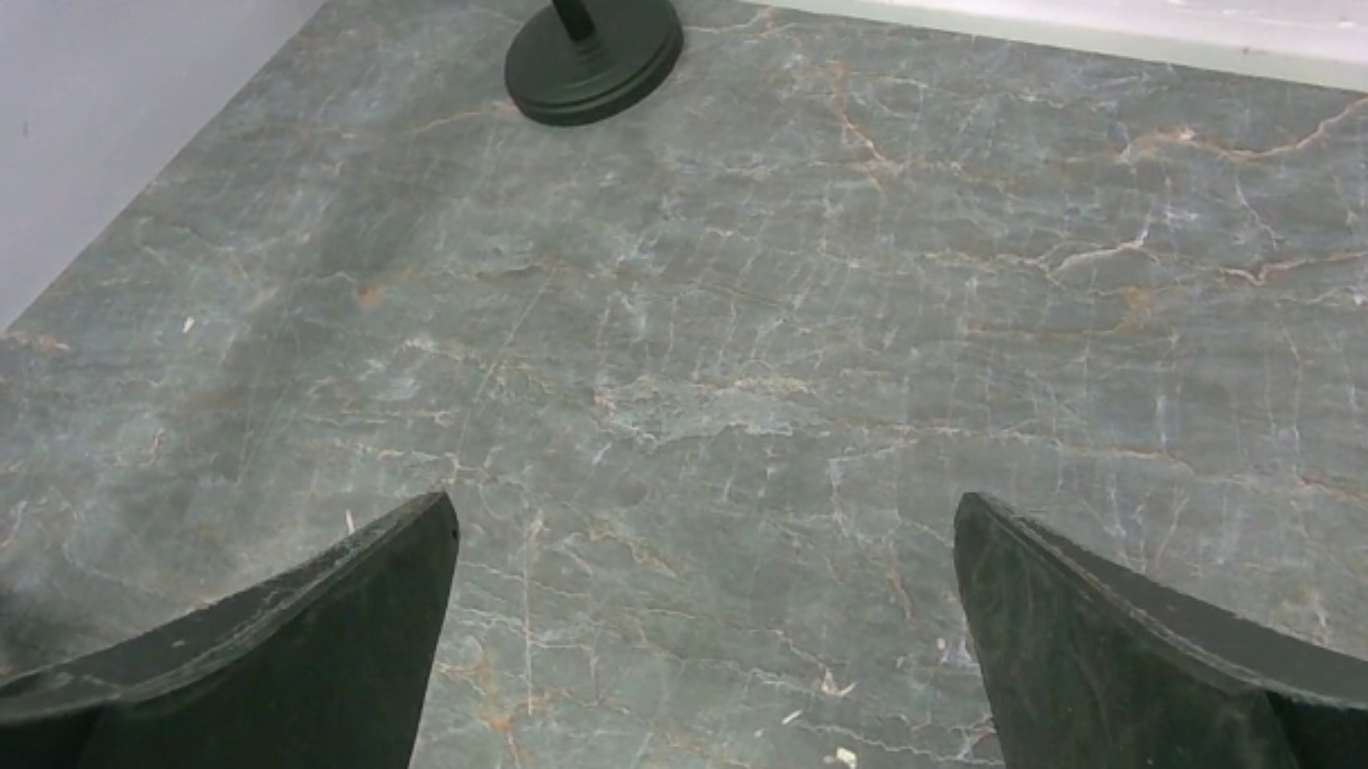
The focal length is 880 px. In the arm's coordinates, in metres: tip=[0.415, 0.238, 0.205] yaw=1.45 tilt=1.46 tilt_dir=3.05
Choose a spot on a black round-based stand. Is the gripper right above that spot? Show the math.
Black round-based stand: pixel (563, 79)
Spot straight below the gripper: (851, 753)
Gap right in the picture ~ -0.130 m
Gap up in the picture ~ 0.374 m
Picture right, in the arm's axes = (cos(yaw), sin(yaw)) = (cos(1.45), sin(1.45)) = (0.121, 0.993)
Picture up, in the arm's axes = (-sin(yaw), cos(yaw)) = (-0.993, 0.121)
Move = gap right * picture right + gap up * picture up = -0.130 * (0.121, 0.993) + 0.374 * (-0.993, 0.121) = (-0.387, -0.084) m
New position = tip + move = (0.415, 0.238) + (-0.387, -0.084) = (0.028, 0.154) m
Length of the move = sqrt((-0.387)**2 + (-0.084)**2) = 0.396 m
Lined up (within 0.02 m)? 0.396 >= 0.02, so no
